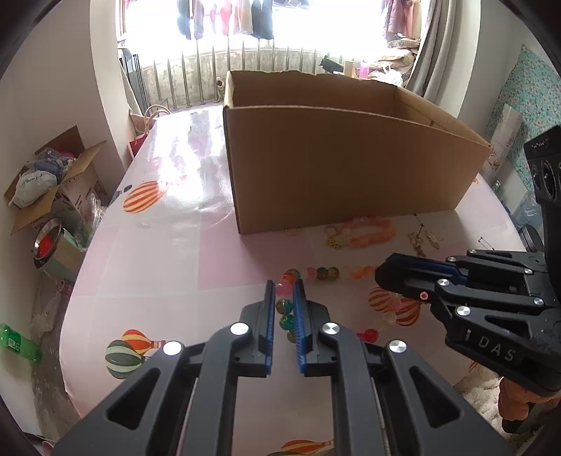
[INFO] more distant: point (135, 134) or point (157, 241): point (135, 134)
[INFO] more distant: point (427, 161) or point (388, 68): point (388, 68)
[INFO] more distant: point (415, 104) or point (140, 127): point (140, 127)
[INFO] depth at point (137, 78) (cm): 91.5
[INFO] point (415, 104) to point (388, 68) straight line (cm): 153.7
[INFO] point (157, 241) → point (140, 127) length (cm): 112.9
